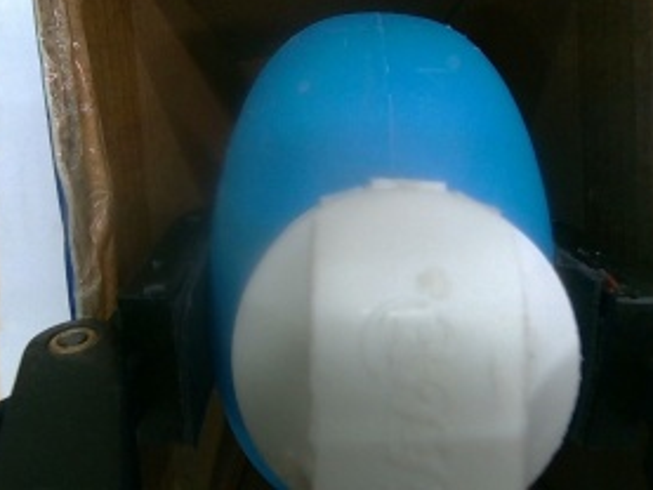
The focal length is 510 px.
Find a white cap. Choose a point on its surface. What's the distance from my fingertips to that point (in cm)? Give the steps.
Where the fingertips would meet: pixel (362, 237), depth ≈ 11.2 cm
White cap: pixel (409, 342), depth ≈ 5.5 cm
Ahead = object depth - fingertip depth = 5.5 - 11.2 = -5.7 cm
Right of the fingertips ≈ 0.0 cm
Down from the fingertips ≈ 0.8 cm
Total distance = √(ahead² + right² + down²) = √((-5.7)² + 0.0² + 0.8²) = 5.8 cm
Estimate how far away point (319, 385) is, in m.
0.056
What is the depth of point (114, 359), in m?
0.062
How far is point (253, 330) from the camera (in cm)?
6.2
